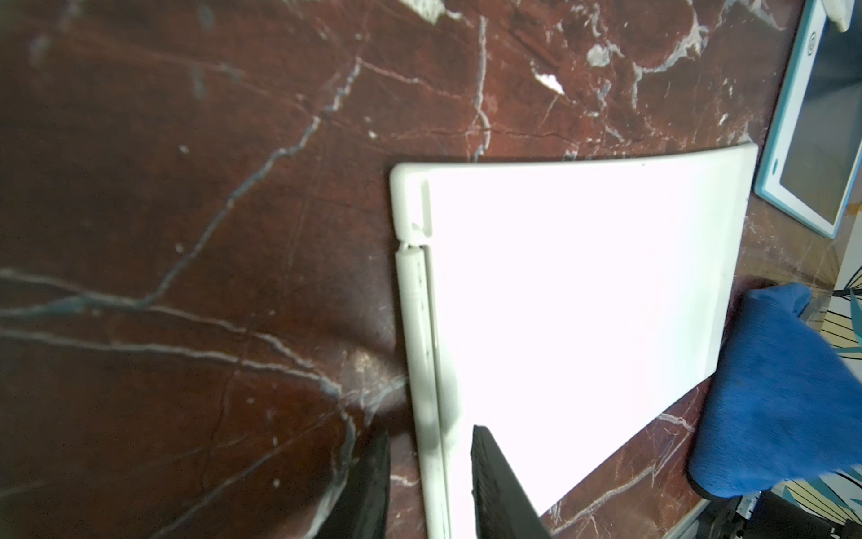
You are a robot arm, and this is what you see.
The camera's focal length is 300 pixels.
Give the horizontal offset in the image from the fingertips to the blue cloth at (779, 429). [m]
Right by 0.259 m.
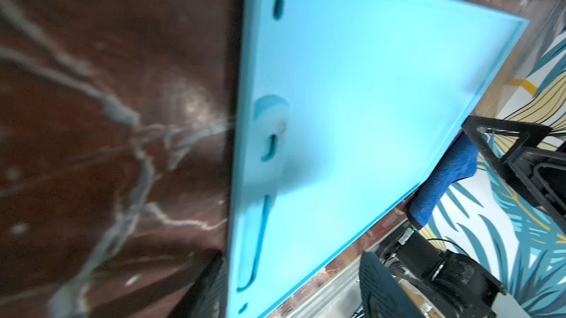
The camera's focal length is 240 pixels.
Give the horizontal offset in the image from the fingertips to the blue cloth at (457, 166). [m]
Right by 0.232 m.
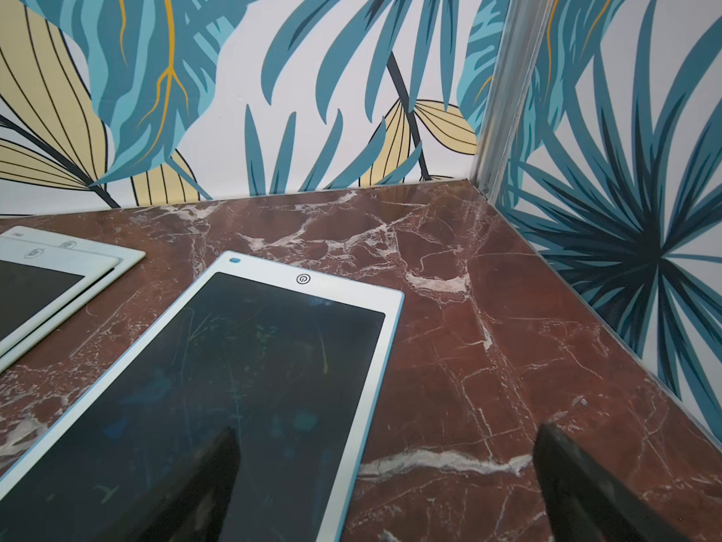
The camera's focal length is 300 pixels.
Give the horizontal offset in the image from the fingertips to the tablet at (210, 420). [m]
Left by 0.115 m.
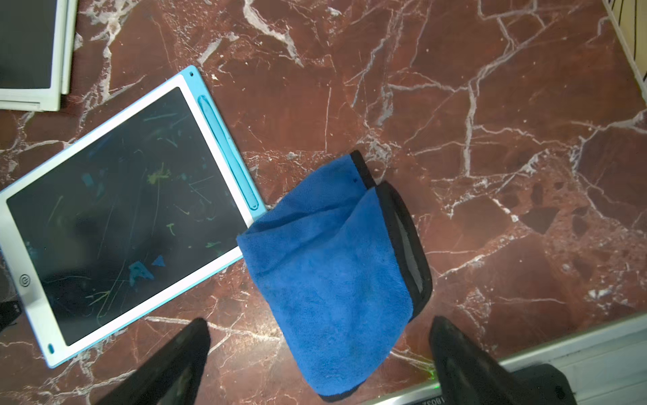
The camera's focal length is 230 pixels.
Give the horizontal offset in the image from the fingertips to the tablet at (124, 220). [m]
Left by 0.210 m.
